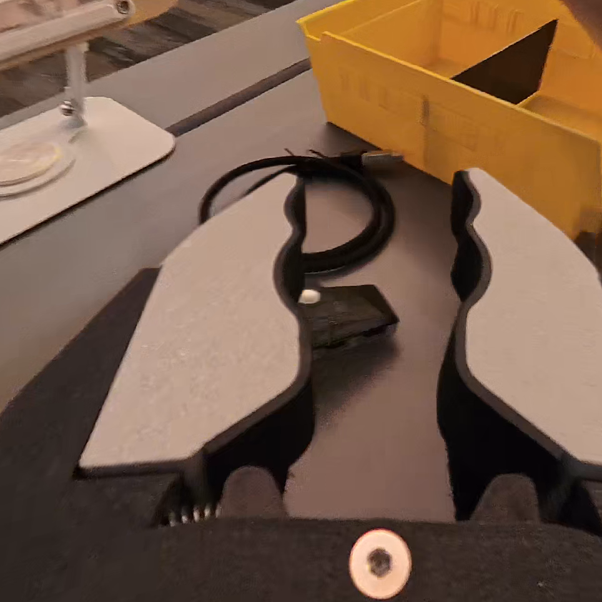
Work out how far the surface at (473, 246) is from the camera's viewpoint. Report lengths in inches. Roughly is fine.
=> Approx. 4 inches.
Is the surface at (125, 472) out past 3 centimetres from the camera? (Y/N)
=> Y.
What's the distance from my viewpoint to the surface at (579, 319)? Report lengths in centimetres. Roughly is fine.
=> Approx. 8 centimetres.
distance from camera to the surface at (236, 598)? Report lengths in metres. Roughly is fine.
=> Approx. 0.05 metres.
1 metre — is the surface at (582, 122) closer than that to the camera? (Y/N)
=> Y.
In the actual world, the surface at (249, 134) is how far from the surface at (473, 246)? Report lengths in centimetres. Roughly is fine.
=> Approx. 43 centimetres.
